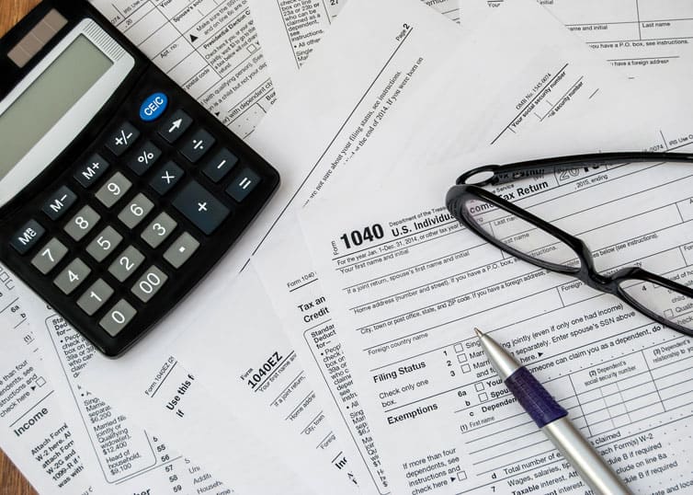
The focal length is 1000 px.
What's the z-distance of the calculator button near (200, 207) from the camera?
About 40.4 centimeters from the camera.

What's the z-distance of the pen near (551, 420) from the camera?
About 38.7 centimeters from the camera.

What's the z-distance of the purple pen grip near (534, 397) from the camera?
About 38.8 centimeters from the camera.

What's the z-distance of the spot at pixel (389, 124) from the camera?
About 42.1 centimeters from the camera.

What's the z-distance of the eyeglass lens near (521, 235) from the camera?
About 41.0 centimeters from the camera.

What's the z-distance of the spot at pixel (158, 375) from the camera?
About 41.3 centimeters from the camera.

